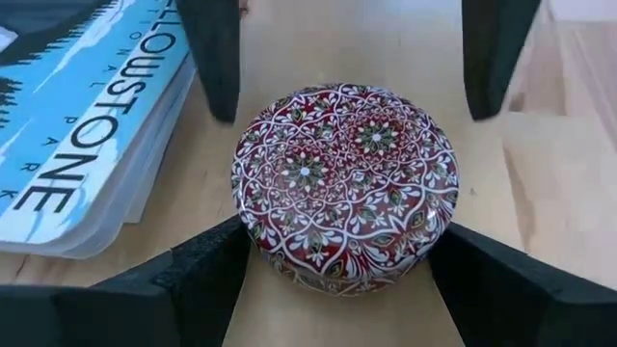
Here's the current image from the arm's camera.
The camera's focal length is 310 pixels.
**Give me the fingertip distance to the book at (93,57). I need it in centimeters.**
12.5 cm in a straight line.

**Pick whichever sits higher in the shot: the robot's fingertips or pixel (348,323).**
The robot's fingertips are higher in the shot.

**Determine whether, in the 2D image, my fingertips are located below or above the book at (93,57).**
The fingertips appear below the book at (93,57) in the 2D image.

